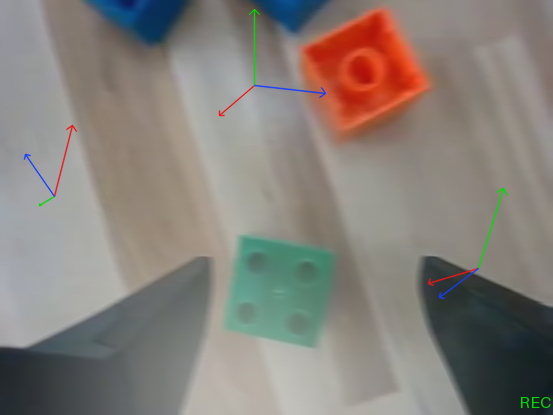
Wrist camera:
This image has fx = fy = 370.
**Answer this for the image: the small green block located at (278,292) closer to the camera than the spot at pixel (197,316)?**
no

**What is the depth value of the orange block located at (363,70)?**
Roughly 12.7 centimetres from the viewpoint.

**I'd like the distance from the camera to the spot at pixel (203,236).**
Roughly 14.5 centimetres.

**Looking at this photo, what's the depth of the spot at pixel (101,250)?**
It's 14.7 centimetres away.

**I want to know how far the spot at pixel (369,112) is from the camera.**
It's roughly 12.9 centimetres from the lens.

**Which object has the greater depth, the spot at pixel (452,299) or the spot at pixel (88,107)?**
The spot at pixel (88,107), I'd say.

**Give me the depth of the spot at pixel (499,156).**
14.0 centimetres, roughly.

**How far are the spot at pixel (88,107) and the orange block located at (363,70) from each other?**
About 10.8 centimetres.

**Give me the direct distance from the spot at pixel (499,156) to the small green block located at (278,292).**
Estimated: 9.9 centimetres.

